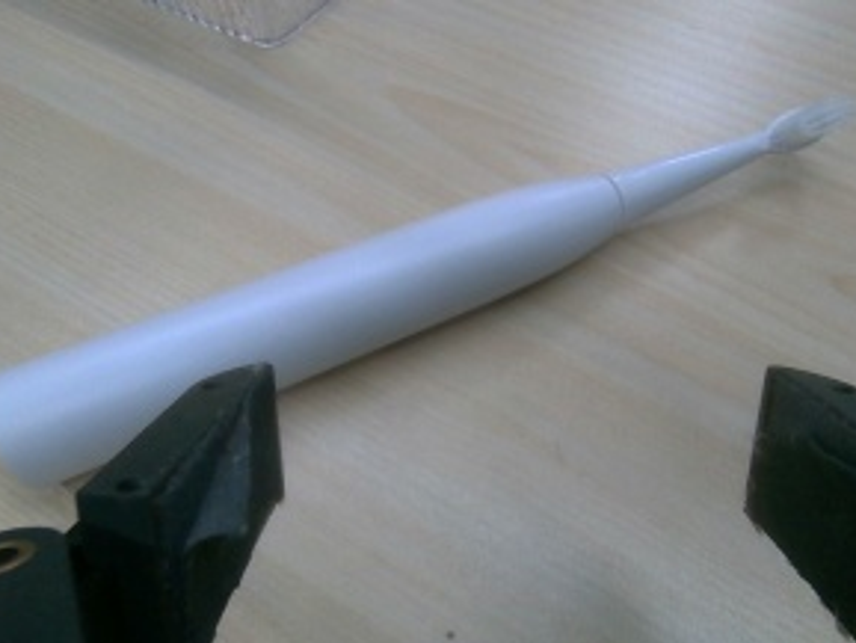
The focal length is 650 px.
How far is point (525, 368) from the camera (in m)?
0.16
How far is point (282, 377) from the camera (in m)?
0.14
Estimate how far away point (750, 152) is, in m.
0.18
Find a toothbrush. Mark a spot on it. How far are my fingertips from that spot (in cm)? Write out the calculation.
Where the fingertips would meet: at (505, 392), depth ≈ 11.2 cm
Toothbrush: at (66, 407), depth ≈ 12.8 cm
Forward = object depth − fingertip depth = 12.8 − 11.2 = 1.6 cm
Right of the fingertips ≈ -8.7 cm
Down from the fingertips ≈ 0.4 cm
Straight-line distance = √(forward² + right² + down²) = √(1.6² + (-8.7)² + 0.4²) = 8.9 cm
